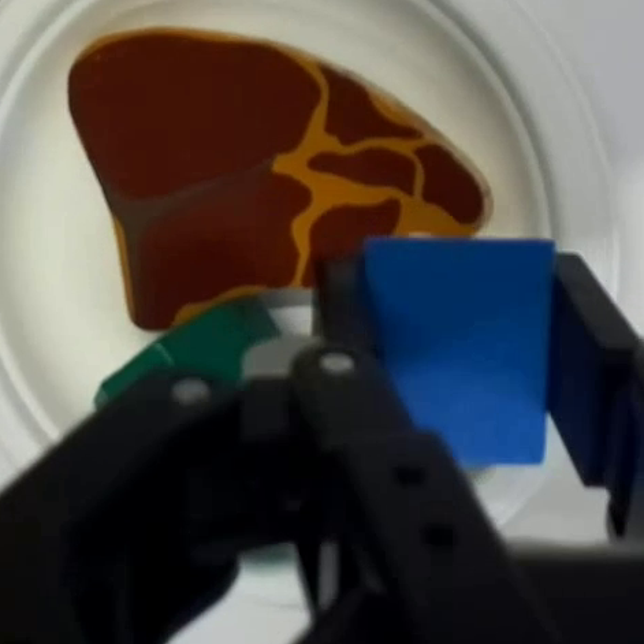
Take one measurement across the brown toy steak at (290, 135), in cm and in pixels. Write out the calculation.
Actual size ≈ 6.6 cm
Edges: (103, 194), (397, 103)
Size in pixels = √((397 − 103)² + (194 − 103)²) = 308 px
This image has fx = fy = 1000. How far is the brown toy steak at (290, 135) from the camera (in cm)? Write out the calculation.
Depth = focal length × actual size / size in pixels = 1000 × 6.6 / 308 = 21.4 cm
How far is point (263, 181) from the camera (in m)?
0.207
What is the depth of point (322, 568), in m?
0.110
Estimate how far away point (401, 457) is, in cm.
10.1
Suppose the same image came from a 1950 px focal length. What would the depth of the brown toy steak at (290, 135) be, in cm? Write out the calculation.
Depth = focal length × actual size / size in pixels = 1950 × 6.6 / 308 = 41.8 cm
